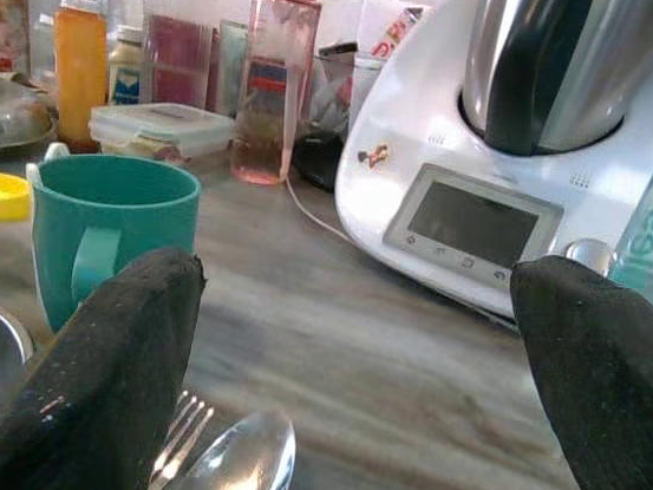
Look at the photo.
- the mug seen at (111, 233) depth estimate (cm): 20.9
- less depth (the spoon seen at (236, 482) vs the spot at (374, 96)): spoon seen at (236, 482)
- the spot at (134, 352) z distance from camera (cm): 6.5
